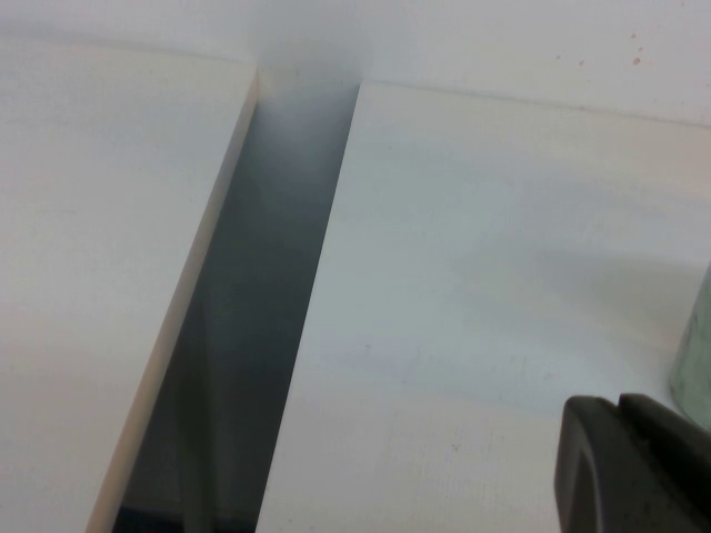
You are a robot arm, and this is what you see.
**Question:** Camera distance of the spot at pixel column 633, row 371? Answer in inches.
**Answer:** 14.2 inches.

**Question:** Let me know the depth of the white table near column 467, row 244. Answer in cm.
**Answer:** 43.7 centimeters.

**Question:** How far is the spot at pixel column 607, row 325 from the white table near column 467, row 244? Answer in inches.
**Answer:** 3.9 inches.

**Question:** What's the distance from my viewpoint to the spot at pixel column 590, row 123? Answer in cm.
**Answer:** 58.7 centimeters.

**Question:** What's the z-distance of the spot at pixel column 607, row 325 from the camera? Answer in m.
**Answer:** 0.387 meters.

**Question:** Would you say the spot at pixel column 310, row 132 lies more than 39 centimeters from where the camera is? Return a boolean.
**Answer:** True

